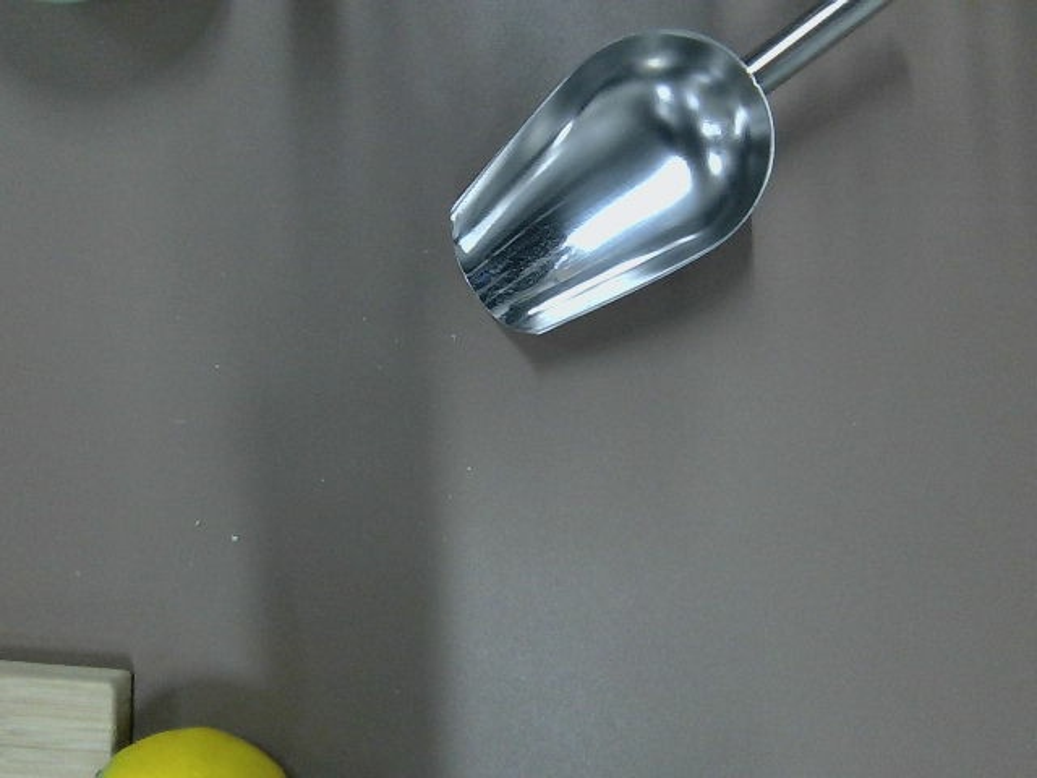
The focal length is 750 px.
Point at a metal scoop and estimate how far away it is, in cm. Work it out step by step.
Location: (639, 166)
Edge pixels: (590, 57), (748, 215)
Size in pixels = √((748 − 590)² + (215 − 57)²) = 223 px
True size ≈ 9.6 cm
Distance = focal length × true size ÷ size in pixels = 750 × 9.6 ÷ 223 = 32.3 cm
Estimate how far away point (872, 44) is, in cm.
35.5
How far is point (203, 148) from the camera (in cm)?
36.8
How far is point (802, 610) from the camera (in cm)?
35.6
